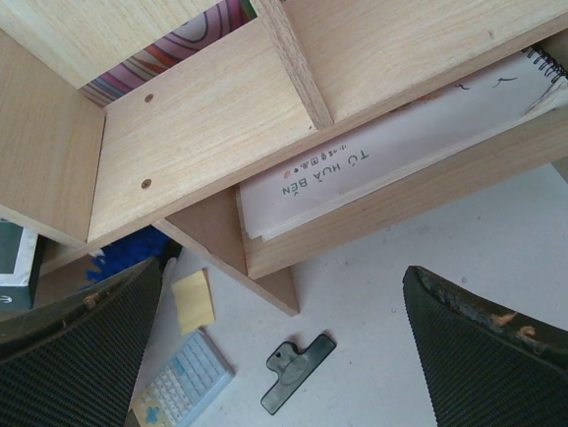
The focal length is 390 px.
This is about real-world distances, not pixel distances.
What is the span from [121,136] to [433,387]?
0.954 ft

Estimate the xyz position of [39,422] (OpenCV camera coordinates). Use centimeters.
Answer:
(-4.9, 4.2, 7.7)

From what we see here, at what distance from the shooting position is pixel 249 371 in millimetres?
440

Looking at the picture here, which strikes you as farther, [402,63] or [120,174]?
[120,174]

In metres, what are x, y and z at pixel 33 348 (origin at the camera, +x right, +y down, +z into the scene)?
(-0.049, 0.026, 0.074)

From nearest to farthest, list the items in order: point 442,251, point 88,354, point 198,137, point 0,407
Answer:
point 0,407
point 88,354
point 198,137
point 442,251

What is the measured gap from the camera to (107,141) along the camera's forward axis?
0.32m

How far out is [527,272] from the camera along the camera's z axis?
1.214 feet

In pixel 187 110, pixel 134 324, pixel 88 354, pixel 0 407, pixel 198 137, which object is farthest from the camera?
pixel 187 110

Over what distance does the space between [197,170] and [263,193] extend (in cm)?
12.4

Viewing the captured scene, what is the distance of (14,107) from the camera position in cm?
25.6

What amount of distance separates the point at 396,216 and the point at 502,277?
146 mm

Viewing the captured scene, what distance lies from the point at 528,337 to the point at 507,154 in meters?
0.27

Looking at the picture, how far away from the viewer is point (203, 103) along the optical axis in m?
0.29

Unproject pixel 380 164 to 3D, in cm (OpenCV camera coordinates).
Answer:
(8.2, -4.1, 33.2)

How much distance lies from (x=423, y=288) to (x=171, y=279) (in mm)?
480

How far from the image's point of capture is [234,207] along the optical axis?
38.1 centimetres

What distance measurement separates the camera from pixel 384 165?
1.082 ft

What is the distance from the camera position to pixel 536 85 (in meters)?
0.30

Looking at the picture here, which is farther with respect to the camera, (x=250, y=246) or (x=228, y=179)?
(x=250, y=246)

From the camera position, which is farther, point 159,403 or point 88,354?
point 159,403

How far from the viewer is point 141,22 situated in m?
0.29

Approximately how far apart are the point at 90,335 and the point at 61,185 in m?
0.21
